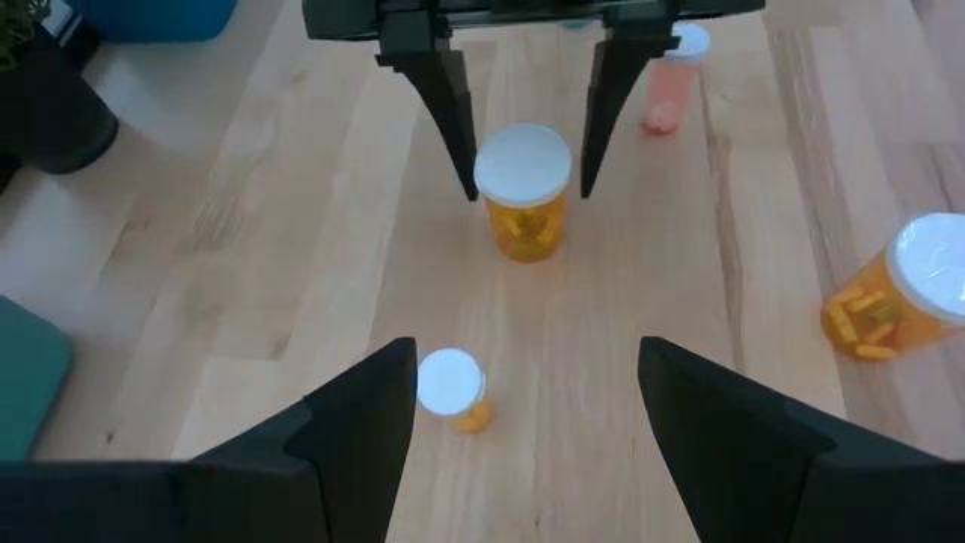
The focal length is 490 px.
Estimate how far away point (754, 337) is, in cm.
24.2
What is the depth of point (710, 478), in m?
0.080
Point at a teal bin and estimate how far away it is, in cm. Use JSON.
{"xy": [35, 344], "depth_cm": 25.5}
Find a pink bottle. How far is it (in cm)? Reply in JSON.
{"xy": [674, 68], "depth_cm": 25.8}
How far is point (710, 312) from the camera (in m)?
0.250
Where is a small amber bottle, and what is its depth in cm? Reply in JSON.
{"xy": [523, 160], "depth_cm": 22.5}
